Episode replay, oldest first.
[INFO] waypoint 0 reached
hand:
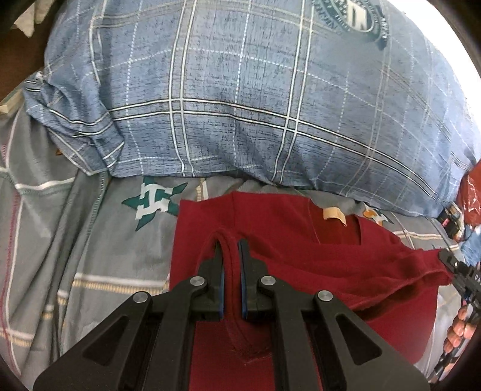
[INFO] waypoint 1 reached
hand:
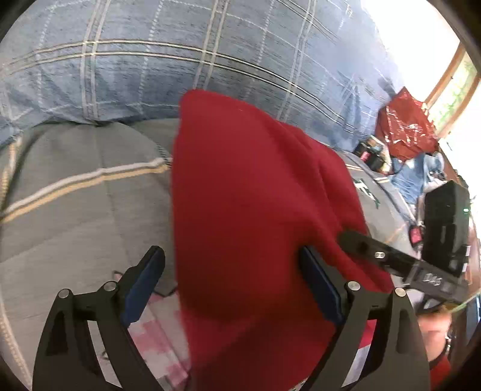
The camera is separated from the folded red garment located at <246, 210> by 0.106 m.
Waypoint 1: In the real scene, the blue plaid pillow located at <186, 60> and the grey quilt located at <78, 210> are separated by 0.204 m, point to point.
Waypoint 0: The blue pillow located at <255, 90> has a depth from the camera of 0.201 m.
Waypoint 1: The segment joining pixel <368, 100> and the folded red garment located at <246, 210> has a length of 0.547 m.
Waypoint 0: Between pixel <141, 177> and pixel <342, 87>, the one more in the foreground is pixel <342, 87>.
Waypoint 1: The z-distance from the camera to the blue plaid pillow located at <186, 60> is 0.180 m.
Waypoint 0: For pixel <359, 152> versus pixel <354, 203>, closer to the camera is pixel <359, 152>.
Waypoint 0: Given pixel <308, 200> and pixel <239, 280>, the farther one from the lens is pixel <308, 200>.
